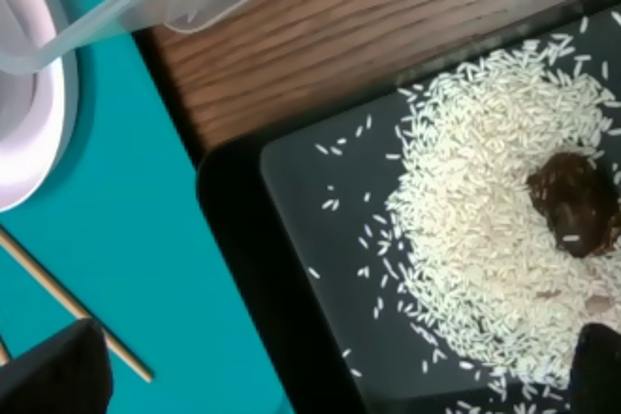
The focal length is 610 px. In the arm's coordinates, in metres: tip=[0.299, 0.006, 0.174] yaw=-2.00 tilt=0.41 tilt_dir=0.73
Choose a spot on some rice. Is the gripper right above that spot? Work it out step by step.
Rice: pixel (507, 113)
Where the gripper would land: (496, 110)
Offset right in the image ≈ 0.005 m
Offset up in the image ≈ -0.001 m
Image right, in the arm's axes = (cos(yaw), sin(yaw)) = (cos(-2.00), sin(-2.00)) = (-0.416, -0.909)
Image up, in the arm's axes = (-sin(yaw), cos(yaw)) = (0.909, -0.416)
Move = offset right × image right + offset up × image up = 0.005 × (-0.416, -0.909) + (-0.001) × (0.909, -0.416) = (-0.003, -0.004) m
Goal = tip + move = (0.299, 0.006) + (-0.003, -0.004) = (0.296, 0.002) m
Distance to move = √((-0.003)² + (-0.004)²) = 0.005 m
Lined up (within 0.02 m)? 0.005 < 0.02, so yes
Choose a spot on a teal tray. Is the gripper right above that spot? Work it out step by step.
Teal tray: pixel (110, 226)
Where the gripper would land: (496, 110)
Offset right in the image ≈ -0.217 m
Offset up in the image ≈ -0.091 m
Image right, in the arm's axes = (cos(yaw), sin(yaw)) = (cos(-2.00), sin(-2.00)) = (-0.416, -0.909)
Image up, in the arm's axes = (-sin(yaw), cos(yaw)) = (0.909, -0.416)
Move = offset right × image right + offset up × image up = -0.217 × (-0.416, -0.909) + (-0.091) × (0.909, -0.416) = (0.008, 0.235) m
Goal = tip + move = (0.299, 0.006) + (0.008, 0.235) = (0.307, 0.241) m
Distance to move = √(0.008² + 0.235²) = 0.235 m
Lined up (within 0.02 m)? 0.235 ≥ 0.02, so no
